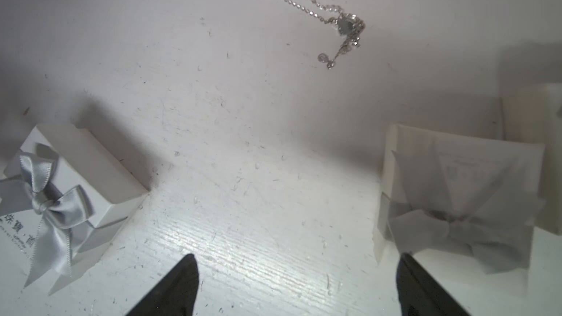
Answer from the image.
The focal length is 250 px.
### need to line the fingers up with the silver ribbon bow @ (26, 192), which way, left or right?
Left.

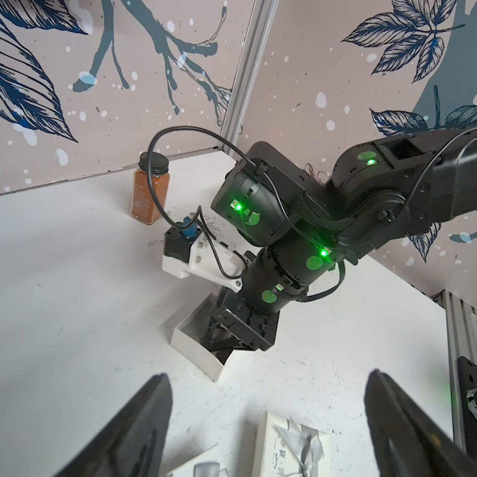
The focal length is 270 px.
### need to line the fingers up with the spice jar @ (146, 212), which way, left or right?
Left.

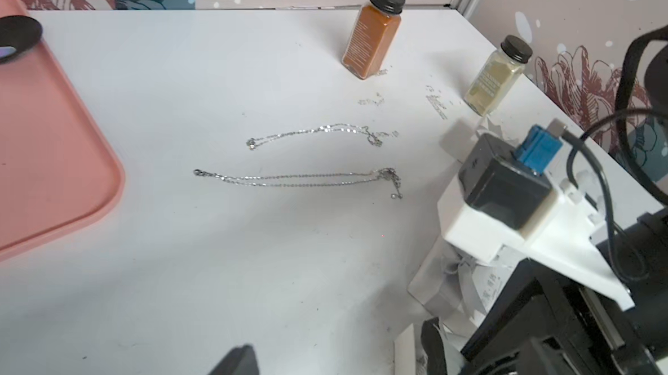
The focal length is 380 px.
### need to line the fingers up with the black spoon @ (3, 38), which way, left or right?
Left.

